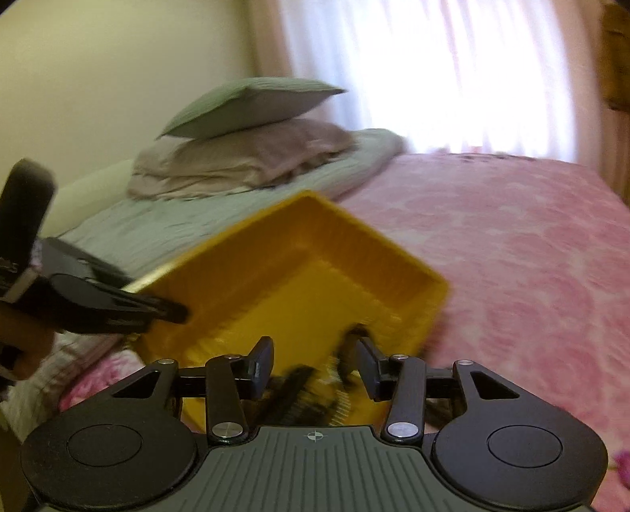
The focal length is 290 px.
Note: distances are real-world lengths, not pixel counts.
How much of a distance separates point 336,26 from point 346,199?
1.596 metres

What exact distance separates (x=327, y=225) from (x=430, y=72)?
1.649 meters

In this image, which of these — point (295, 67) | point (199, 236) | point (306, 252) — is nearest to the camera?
point (306, 252)

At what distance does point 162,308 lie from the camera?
22.4cm

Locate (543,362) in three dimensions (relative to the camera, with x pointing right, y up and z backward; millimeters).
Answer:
(222, -99, -212)

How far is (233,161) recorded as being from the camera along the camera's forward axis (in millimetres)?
673

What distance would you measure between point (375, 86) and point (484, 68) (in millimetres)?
716

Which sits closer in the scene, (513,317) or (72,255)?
(72,255)

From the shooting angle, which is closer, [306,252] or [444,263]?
[306,252]

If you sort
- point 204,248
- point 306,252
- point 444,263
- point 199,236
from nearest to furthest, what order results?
point 204,248, point 306,252, point 444,263, point 199,236

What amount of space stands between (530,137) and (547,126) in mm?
131

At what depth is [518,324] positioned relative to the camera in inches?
10.53

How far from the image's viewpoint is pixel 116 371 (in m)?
0.302

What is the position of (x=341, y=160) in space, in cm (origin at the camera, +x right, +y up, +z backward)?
(7.7, 28.4, -85.3)

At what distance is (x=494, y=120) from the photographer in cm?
136.4

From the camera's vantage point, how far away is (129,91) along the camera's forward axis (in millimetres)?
1322

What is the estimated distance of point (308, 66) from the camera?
182.9 centimetres

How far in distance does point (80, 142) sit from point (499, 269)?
72.39 inches

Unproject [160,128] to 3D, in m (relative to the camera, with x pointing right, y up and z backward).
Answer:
(-0.953, 0.805, -1.549)

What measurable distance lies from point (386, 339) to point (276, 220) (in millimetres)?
174

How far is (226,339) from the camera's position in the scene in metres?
0.267

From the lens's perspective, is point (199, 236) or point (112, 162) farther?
point (112, 162)

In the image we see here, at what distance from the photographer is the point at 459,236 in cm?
49.1
